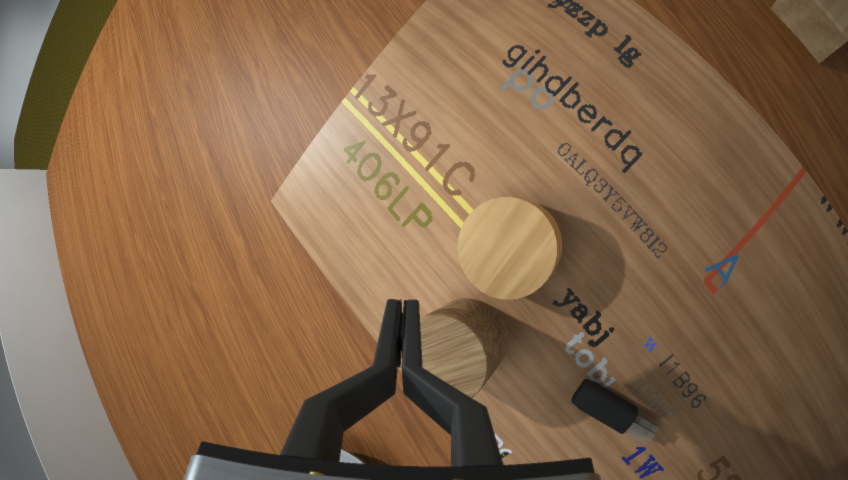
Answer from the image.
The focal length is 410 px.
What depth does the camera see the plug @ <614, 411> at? Maybe 173 mm.
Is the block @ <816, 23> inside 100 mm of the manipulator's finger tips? no
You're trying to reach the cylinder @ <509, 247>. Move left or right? Pretty sure it's right.
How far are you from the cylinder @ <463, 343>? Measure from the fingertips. Looks like 39 mm.
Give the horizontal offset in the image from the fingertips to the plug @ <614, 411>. About 101 mm to the right, I think.
